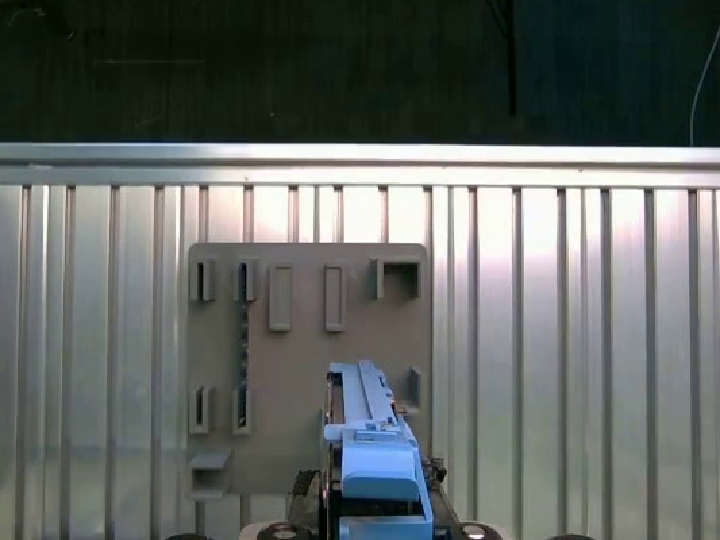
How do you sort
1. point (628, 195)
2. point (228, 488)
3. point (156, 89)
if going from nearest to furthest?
point (228, 488) < point (628, 195) < point (156, 89)

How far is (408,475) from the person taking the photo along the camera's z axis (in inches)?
4.92

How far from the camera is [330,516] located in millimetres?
128

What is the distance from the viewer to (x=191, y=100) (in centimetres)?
127.1

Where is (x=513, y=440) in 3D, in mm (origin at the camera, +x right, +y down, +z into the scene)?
(135, 150, 475)

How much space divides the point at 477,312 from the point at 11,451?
0.425 metres

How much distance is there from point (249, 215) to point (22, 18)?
1.205 m

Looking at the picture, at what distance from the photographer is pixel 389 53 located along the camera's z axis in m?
1.303

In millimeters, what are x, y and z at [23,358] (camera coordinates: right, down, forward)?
(-296, 78, 453)

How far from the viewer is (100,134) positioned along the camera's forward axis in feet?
4.120

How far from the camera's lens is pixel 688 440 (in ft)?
1.583

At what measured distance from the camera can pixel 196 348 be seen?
452 millimetres

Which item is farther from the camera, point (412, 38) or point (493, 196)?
point (412, 38)

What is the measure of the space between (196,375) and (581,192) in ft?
1.229

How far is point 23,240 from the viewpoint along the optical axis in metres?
0.456

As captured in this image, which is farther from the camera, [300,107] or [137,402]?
[300,107]

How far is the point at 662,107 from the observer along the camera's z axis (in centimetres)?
135.5

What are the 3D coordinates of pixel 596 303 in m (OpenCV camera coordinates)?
(0.209, 0.029, 0.482)

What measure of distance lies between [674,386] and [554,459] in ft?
0.410

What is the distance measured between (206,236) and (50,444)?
22.6cm

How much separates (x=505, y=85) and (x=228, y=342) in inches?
43.67

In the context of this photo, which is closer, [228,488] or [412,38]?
[228,488]

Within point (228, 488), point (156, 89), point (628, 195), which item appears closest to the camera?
point (228, 488)
